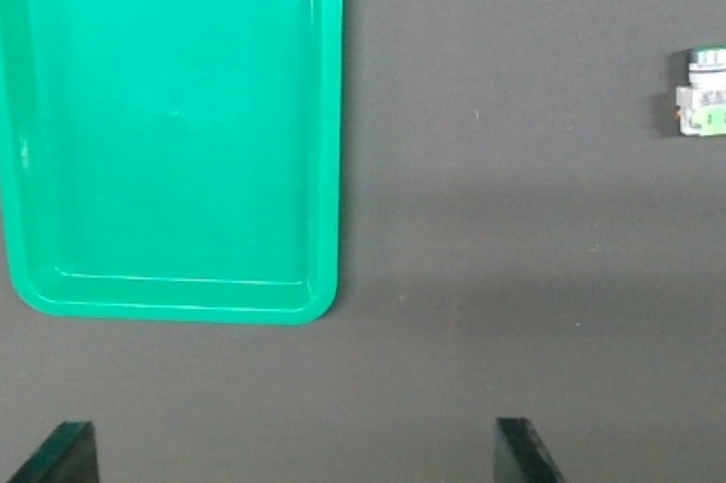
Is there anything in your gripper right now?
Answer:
No, the gripper's fingers are apart with nothing between them.
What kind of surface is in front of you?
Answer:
It's a plain, dark grey flat surface.
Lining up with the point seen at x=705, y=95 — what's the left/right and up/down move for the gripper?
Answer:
The gripper is lined up with the point seen at x=705, y=95 once it moves 0.269 m right and 0.114 m up.
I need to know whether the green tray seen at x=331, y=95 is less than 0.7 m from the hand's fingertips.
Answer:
yes
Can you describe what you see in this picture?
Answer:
I see a green tray at the upper left, a small white object with green parts at the right edge, and the tips of two dark gripper fingers at the bottom.
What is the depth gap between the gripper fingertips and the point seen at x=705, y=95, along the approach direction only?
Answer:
Along where the gripper points, the separation between its tips and the point seen at x=705, y=95 is 0.329 m.
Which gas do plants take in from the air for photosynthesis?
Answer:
Plants take in carbon dioxide.
